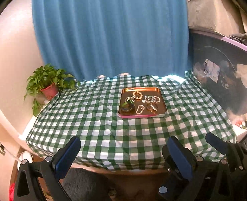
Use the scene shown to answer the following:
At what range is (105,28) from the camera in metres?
0.59

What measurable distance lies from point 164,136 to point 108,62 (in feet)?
2.13

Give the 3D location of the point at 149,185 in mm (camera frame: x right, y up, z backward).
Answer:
(211, -662, -583)

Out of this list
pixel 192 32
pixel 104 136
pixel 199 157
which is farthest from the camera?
pixel 192 32

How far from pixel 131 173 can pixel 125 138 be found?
520mm

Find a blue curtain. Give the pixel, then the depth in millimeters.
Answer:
[109, 35], 632 millimeters

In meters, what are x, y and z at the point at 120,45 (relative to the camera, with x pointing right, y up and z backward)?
(-0.020, 0.415, -0.696)

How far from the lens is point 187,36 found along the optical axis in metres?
0.51

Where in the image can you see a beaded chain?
[140,109]

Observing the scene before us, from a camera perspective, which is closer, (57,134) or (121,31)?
(57,134)

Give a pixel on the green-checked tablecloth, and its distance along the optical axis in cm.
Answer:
(106, 127), 46.2 cm

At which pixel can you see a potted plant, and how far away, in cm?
[48, 84], 64.5 cm

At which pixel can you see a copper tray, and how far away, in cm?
(163,109), 52.1 cm

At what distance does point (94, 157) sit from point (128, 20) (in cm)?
79.3

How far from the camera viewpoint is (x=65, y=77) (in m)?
0.69

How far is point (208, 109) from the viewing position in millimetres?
445

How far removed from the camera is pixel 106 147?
1.262 ft

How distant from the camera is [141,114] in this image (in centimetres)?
50.8

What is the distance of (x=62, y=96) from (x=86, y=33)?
1.773 feet

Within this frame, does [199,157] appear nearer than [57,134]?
Yes

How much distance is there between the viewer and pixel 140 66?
0.74m

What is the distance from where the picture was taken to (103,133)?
44.0 cm

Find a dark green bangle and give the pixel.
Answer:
(127, 106)
